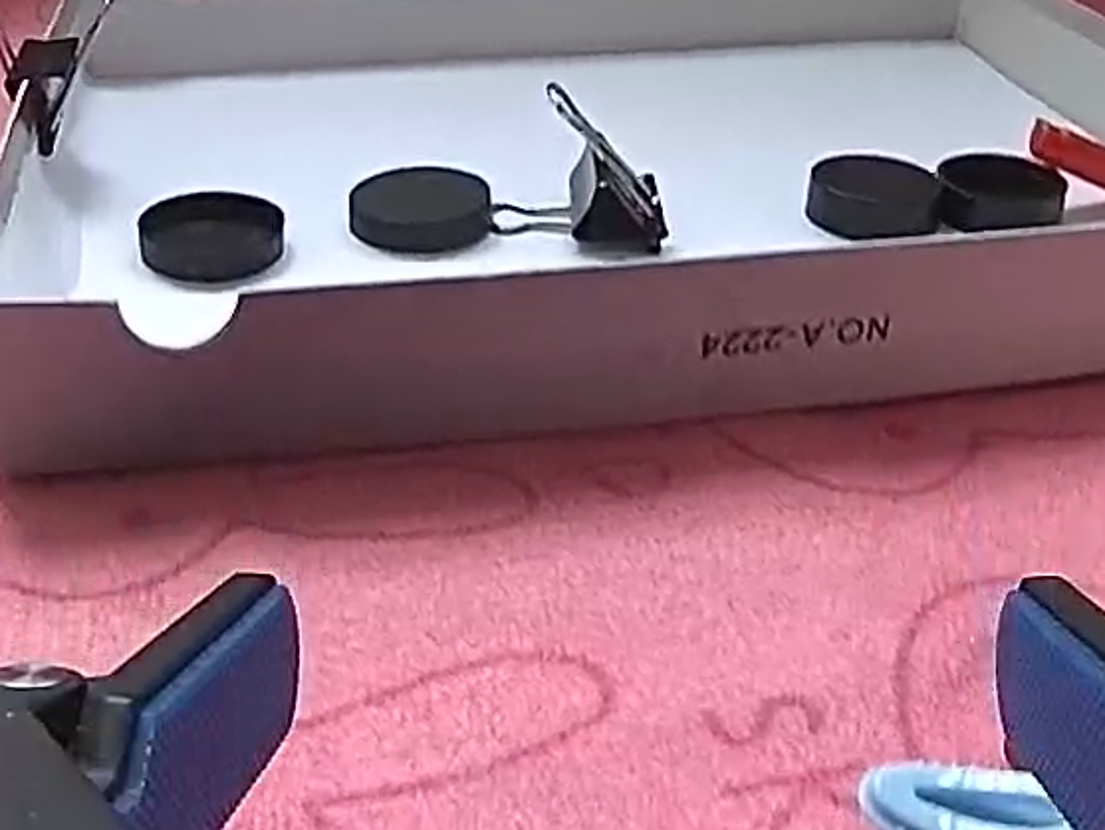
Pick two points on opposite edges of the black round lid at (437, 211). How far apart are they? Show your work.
Real span ≈ 3.3 cm
Edge pixels: (348, 211), (492, 211)
Span in the image = 492 - 348 = 144 px
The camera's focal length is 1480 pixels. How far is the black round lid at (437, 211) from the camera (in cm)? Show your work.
Depth = focal length × real span / span in the image = 1480 × 3.3 / 144 = 33.9 cm
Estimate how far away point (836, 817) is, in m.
0.189
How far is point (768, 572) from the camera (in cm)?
23.9
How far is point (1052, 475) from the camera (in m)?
0.271
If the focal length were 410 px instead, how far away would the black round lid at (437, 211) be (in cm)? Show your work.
Depth = focal length × real span / span in the image = 410 × 3.3 / 144 = 9.4 cm
